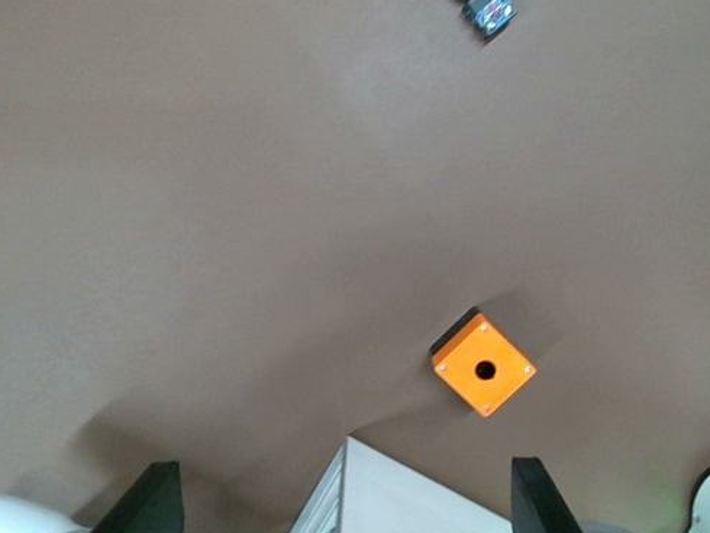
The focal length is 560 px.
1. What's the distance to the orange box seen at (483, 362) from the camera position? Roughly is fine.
0.57 m, roughly.
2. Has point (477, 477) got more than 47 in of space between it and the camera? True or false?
False.
